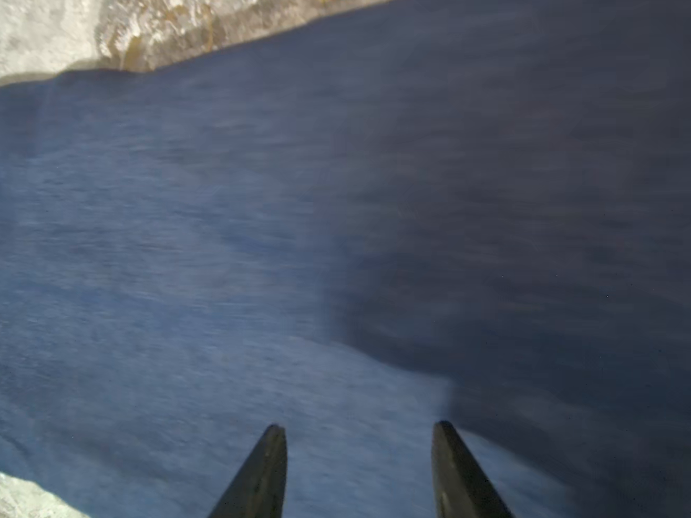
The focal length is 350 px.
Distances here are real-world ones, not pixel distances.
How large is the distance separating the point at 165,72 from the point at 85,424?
0.160 meters

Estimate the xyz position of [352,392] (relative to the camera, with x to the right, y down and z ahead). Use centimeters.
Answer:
(0.3, 4.0, 11.7)

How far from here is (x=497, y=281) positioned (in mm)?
93

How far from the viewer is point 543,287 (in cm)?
8.9

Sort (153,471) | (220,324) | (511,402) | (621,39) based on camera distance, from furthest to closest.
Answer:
(153,471) > (220,324) > (511,402) > (621,39)

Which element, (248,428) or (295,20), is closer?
(295,20)

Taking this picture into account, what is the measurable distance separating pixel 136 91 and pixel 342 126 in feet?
0.258

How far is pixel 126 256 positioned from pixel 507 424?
0.139 m

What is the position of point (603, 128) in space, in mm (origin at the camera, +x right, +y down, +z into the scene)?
(59, -28, 77)

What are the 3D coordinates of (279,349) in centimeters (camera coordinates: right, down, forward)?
(-2.2, 2.8, 12.3)

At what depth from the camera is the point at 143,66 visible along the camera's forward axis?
123mm

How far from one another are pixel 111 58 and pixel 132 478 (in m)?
0.172

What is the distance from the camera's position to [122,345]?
15.2cm

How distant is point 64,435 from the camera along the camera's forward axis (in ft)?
0.631

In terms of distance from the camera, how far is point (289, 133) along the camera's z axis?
10.6 centimetres

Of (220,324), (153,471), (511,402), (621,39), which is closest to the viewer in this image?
(621,39)

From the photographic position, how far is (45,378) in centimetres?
18.4

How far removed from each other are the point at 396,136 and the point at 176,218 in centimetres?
8.0

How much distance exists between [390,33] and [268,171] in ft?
0.164

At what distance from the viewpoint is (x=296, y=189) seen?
4.22 inches

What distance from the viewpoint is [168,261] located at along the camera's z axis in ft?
0.420

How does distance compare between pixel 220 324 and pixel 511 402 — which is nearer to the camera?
pixel 511 402

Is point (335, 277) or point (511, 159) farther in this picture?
point (335, 277)
